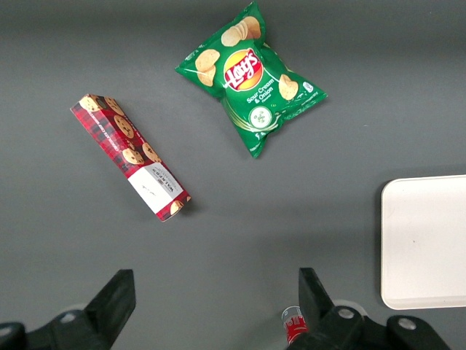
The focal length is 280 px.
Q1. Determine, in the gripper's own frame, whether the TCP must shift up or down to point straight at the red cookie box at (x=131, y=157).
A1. Up.

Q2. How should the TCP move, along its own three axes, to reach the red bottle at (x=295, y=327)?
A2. 4.9 inches right, 10.9 inches down and 12.4 inches forward.

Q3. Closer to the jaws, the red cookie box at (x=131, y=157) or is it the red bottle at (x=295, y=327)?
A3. The red cookie box.

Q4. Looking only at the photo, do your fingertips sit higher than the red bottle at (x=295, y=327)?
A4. Yes.

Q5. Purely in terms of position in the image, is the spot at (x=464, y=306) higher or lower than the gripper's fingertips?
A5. Lower.

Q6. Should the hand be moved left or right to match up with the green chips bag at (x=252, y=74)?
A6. Right.

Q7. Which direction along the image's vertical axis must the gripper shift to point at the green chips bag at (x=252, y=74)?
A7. Up.

